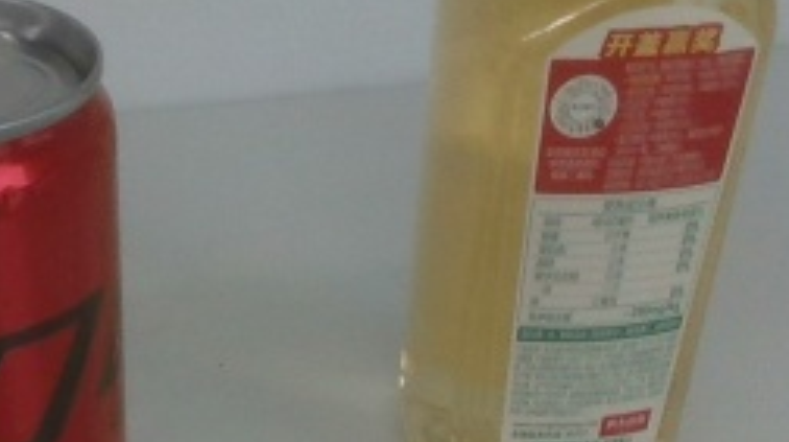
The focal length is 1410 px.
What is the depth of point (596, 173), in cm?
28.3
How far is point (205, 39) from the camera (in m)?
0.536
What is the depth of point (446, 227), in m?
0.314
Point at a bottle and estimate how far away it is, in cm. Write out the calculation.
Pixel: (608, 4)
Edge pixels: (425, 153), (734, 184)
Apparent size = sqrt((734 - 425)**2 + (184 - 153)**2) = 311 px
Real size ~ 6.4 cm
Depth = focal length * real size / apparent size = 1410 * 6.4 / 311 = 29.0 cm
